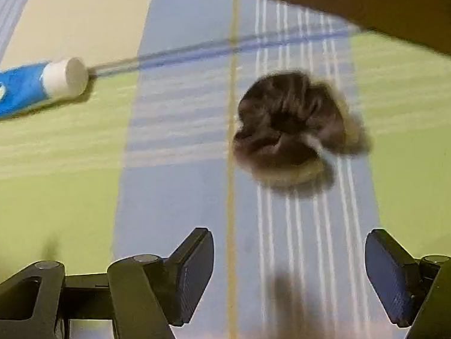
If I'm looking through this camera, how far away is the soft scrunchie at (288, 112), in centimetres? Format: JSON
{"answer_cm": 22.3}
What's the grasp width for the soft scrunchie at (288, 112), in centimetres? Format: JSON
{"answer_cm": 6.0}
